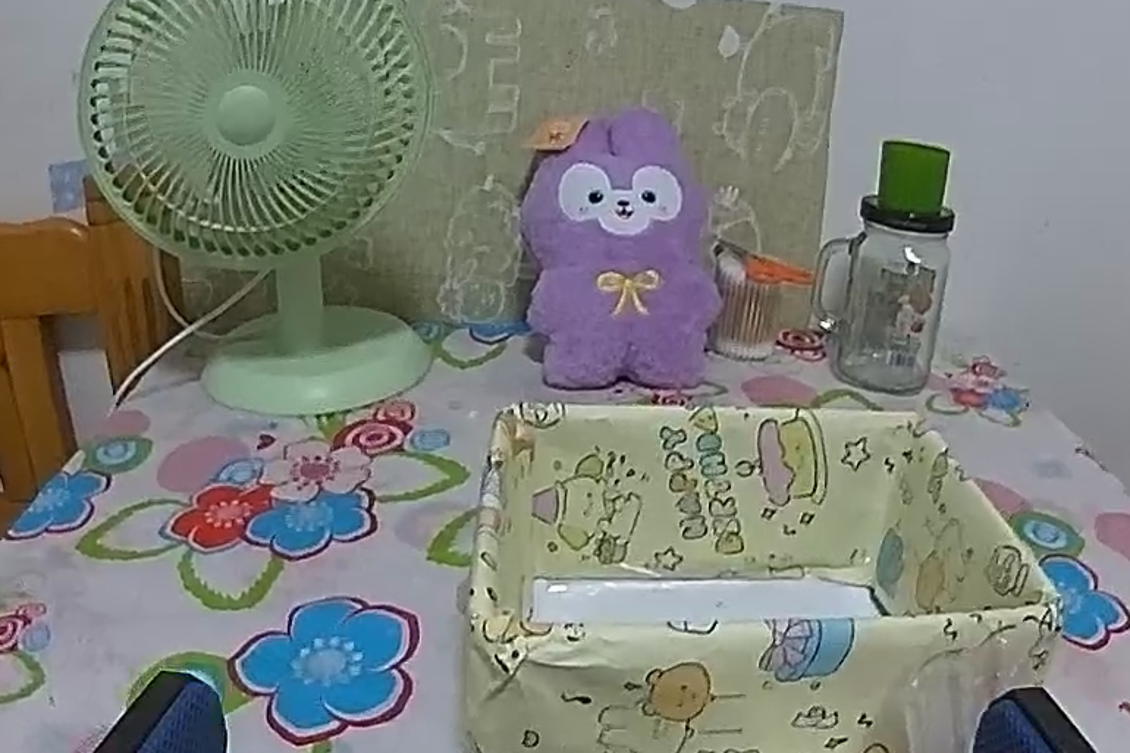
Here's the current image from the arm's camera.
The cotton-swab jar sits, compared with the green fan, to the right in the photo.
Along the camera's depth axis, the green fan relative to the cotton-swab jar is closer.
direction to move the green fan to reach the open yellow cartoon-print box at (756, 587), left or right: right
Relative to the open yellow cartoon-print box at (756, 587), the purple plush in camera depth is farther.
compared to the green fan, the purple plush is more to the right in this shot.
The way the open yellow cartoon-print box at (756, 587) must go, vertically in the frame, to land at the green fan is up.
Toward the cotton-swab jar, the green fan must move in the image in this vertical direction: down.
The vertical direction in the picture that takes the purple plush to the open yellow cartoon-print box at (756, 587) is down.
